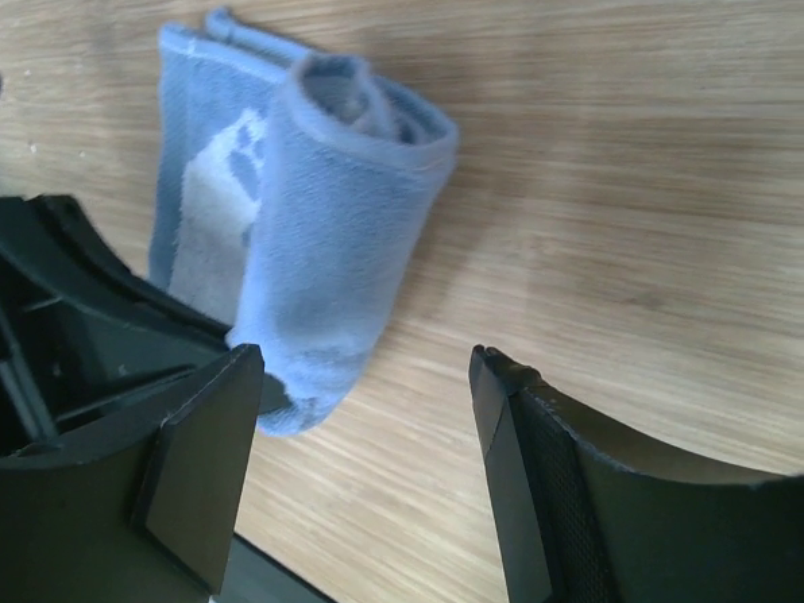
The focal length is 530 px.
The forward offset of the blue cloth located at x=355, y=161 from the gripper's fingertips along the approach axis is 0.026 meters.
